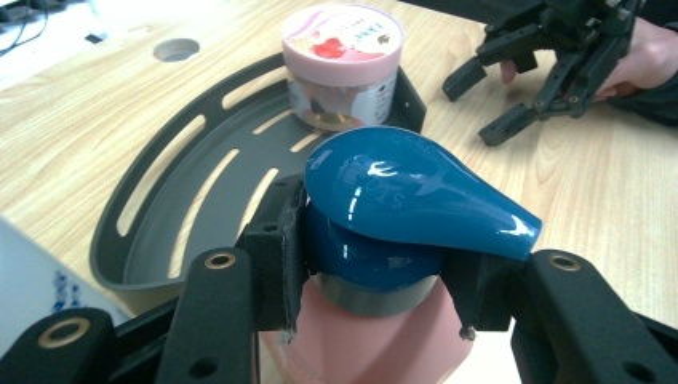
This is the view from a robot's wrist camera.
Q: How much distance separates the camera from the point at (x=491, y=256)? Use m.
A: About 0.078 metres from the camera.
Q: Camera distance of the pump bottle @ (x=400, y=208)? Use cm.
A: It's about 7.7 centimetres away.
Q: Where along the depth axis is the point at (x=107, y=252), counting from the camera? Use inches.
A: Maybe 7.7 inches.
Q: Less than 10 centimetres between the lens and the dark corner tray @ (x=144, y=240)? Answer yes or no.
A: No.
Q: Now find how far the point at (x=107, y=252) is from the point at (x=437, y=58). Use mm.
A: Roughly 356 millimetres.
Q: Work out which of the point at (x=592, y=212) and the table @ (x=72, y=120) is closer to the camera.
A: The point at (x=592, y=212) is closer to the camera.
